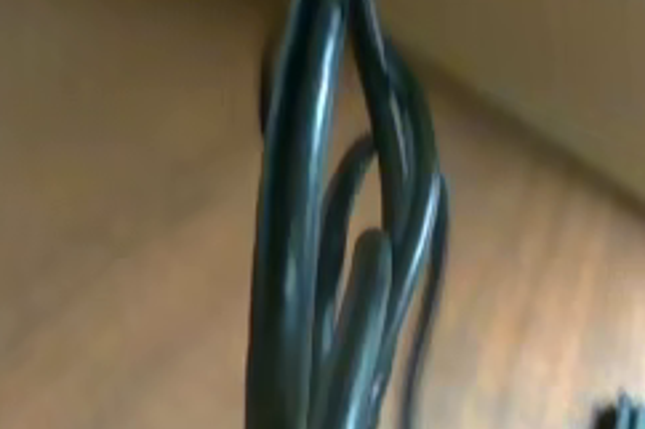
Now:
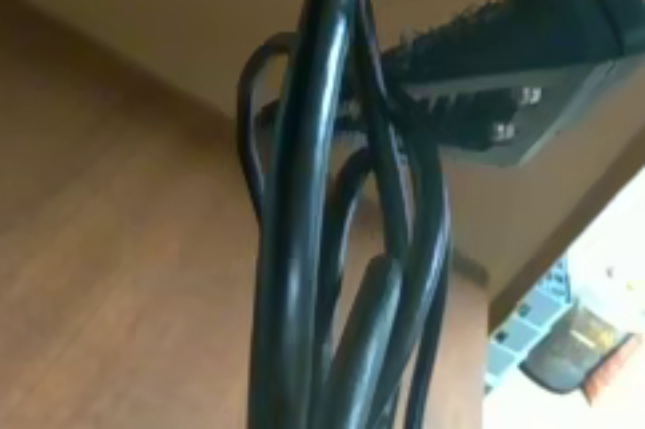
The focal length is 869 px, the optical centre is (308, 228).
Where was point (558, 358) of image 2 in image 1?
out of view
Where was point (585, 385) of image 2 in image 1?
out of view
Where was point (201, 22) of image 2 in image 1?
out of view
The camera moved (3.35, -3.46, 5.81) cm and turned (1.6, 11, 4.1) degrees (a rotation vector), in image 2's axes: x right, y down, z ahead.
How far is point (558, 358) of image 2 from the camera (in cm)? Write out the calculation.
In image 1: out of view, so can't triangulate
Depth by eye: about 261.3 cm
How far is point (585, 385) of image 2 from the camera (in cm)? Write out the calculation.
In image 1: out of view, so can't triangulate
Depth by eye: about 272.8 cm
